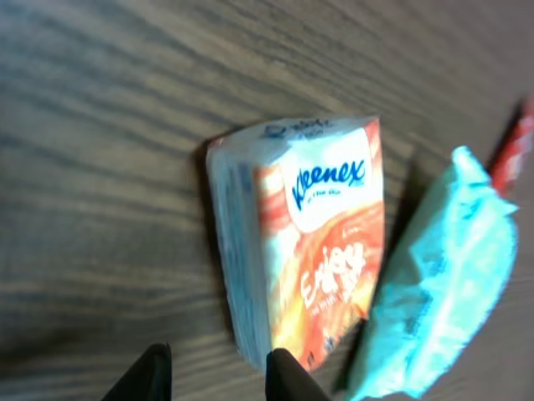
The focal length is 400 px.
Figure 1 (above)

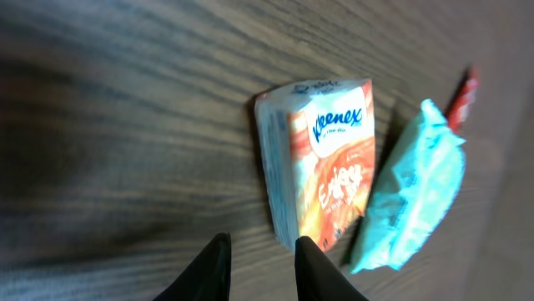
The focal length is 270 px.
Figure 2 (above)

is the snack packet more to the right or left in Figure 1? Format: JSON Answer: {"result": "right"}
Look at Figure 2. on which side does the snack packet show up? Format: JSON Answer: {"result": "right"}
